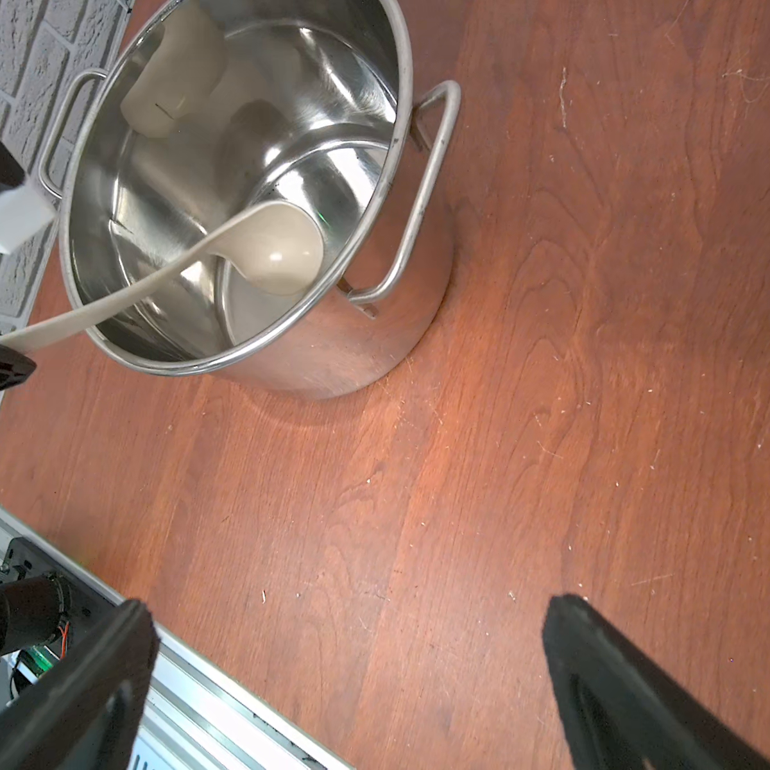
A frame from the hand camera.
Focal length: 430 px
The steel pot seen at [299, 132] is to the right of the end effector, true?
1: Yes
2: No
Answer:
2
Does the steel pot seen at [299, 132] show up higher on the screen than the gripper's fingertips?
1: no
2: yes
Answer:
2
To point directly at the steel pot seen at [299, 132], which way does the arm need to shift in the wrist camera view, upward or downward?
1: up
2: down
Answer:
1
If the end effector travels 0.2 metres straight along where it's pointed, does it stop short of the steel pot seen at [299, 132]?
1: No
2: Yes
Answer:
2
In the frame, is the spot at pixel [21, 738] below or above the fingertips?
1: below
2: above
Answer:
1
